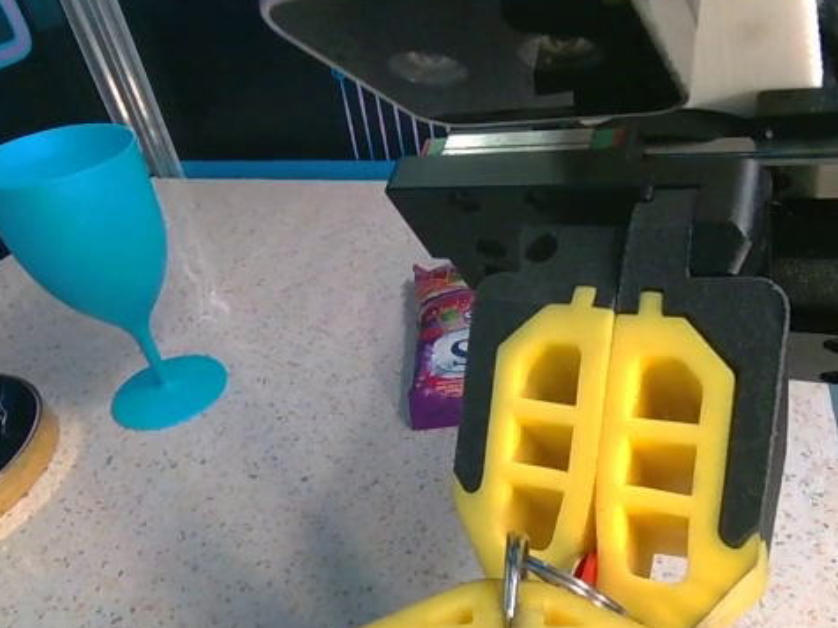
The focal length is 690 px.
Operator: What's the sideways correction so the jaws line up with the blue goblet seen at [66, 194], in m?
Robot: Just about 0.215 metres to the left.
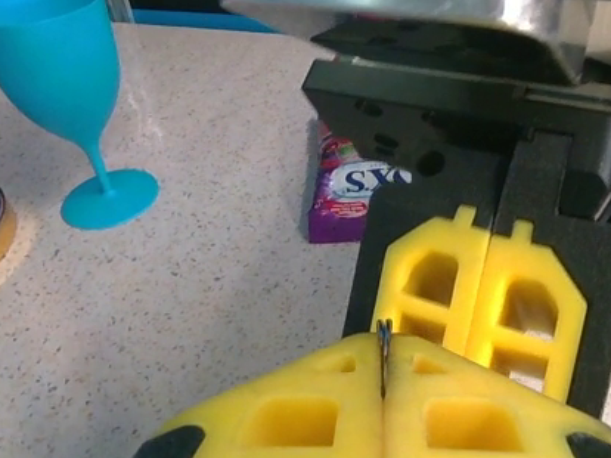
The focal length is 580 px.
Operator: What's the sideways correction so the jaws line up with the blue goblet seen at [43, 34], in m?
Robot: Just about 0.204 metres to the left.
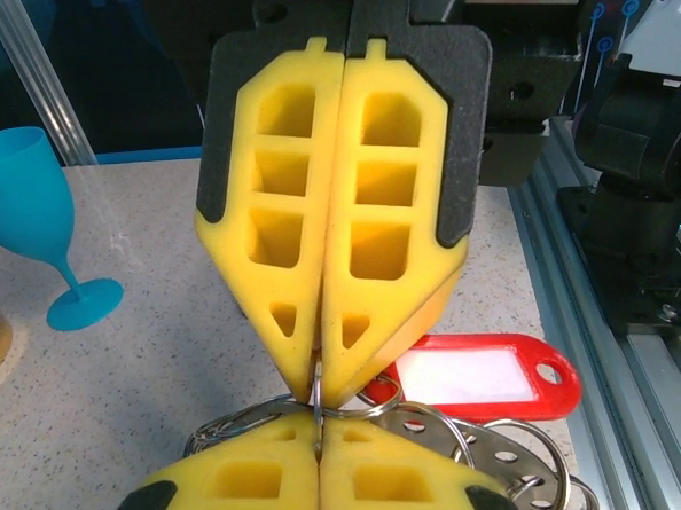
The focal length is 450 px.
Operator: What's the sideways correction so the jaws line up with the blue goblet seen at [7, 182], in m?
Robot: Just about 0.229 metres to the left.
